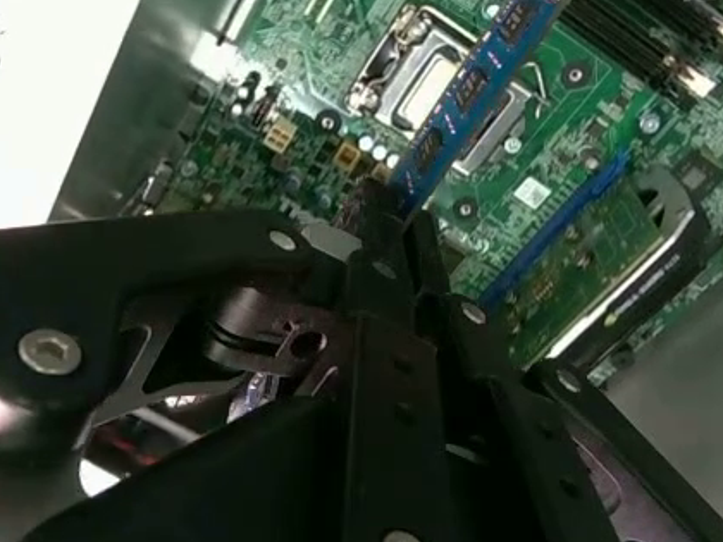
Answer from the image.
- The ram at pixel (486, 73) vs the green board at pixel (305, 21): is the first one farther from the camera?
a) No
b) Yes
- a
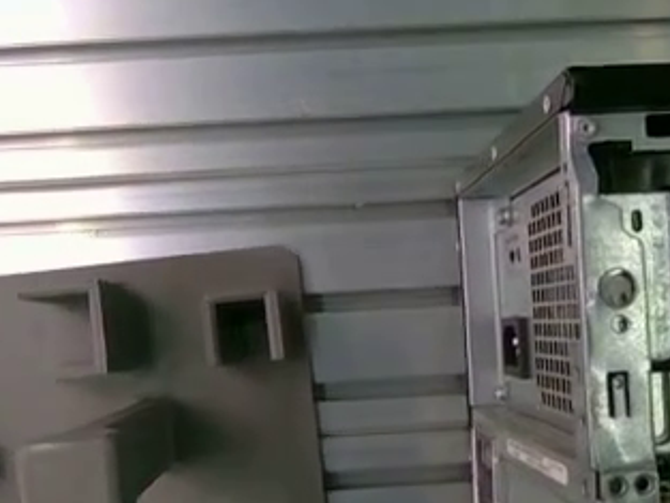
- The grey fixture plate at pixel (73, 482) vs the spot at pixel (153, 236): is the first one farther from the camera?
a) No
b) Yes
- a
